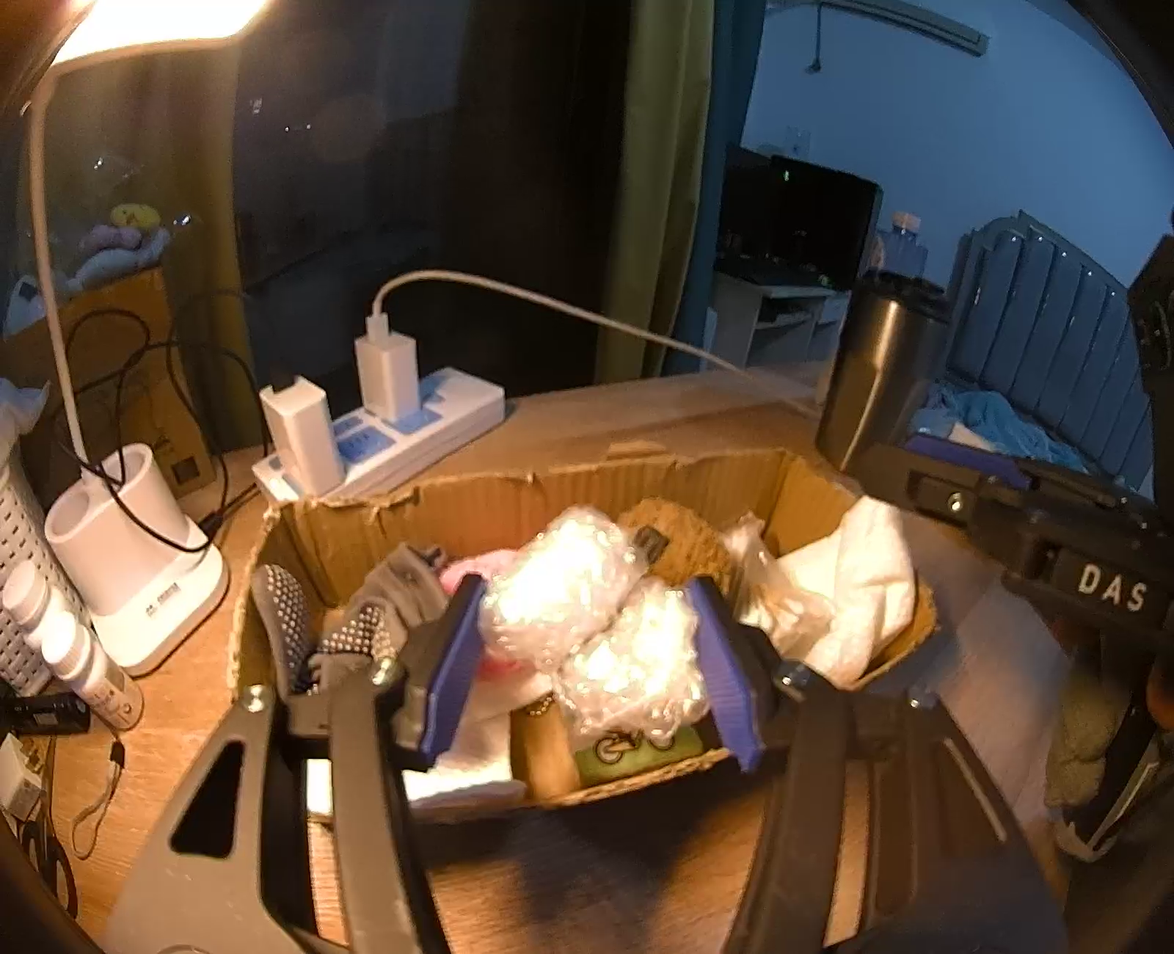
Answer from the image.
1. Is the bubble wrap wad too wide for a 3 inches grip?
no
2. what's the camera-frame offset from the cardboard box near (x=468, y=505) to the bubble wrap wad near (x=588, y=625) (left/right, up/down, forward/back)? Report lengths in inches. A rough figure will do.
2 inches to the right, 1 inch down, 3 inches back
